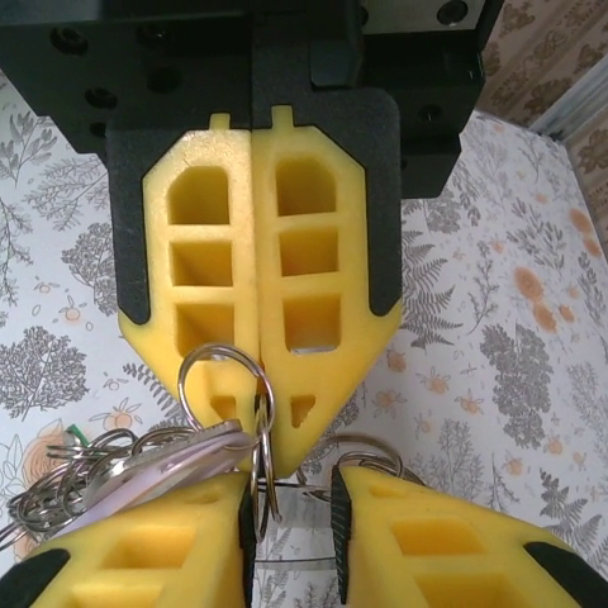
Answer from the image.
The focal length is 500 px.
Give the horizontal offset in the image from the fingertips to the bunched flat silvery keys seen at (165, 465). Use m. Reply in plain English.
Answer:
About 0.021 m to the left.
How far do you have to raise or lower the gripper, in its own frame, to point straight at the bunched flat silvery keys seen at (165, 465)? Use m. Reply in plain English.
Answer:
Go 0.015 m up.
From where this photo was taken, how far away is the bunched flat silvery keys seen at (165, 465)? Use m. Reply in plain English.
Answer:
Looks like 0.078 m.
